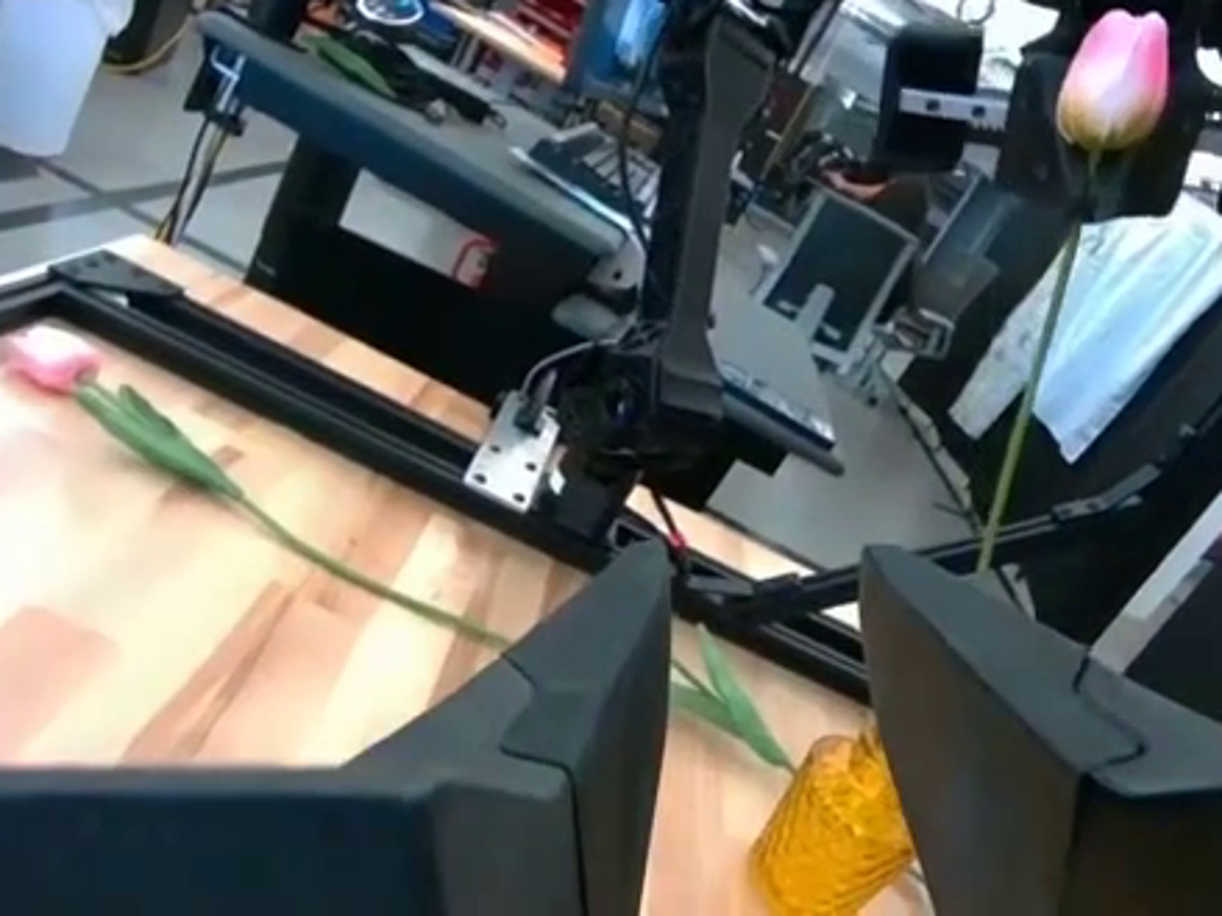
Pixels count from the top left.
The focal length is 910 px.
required jaw opening for the pink tulip at pixel [1114, 82]	3.3 centimeters
the pink tulip at pixel [1114, 82] size along longest axis	5.0 centimeters
the pink tulip at pixel [1114, 82] camera distance	31.4 centimeters
